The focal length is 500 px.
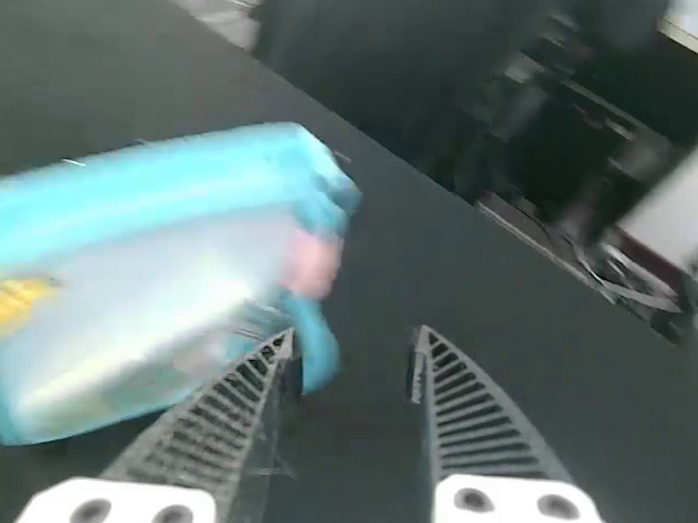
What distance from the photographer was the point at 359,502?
30.0cm

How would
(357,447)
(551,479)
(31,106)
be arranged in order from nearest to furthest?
(551,479) → (357,447) → (31,106)

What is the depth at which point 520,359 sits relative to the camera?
0.386 meters

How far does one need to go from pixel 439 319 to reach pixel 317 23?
49.3 cm

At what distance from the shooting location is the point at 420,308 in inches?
15.48

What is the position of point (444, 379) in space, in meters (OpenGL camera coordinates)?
(0.022, -0.027, -0.112)

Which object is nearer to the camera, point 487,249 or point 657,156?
point 487,249

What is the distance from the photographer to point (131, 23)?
540 mm

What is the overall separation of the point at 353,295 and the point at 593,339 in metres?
0.206

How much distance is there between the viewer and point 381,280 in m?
0.401

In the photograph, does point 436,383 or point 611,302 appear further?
point 611,302

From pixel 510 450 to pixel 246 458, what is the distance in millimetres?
47

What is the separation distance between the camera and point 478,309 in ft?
1.330

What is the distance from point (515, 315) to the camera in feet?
1.347

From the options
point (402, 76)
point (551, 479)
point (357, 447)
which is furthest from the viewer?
point (402, 76)

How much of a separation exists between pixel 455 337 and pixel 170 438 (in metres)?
0.321

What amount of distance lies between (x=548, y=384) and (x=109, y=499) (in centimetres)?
36.4

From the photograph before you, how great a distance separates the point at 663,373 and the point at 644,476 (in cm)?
9.8

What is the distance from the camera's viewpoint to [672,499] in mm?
344

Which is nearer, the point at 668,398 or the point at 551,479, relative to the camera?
the point at 551,479

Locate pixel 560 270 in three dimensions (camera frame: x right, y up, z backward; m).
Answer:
(0.193, -0.009, -0.452)

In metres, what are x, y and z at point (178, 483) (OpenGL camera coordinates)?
(-0.026, -0.034, -0.077)

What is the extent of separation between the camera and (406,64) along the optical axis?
670 mm
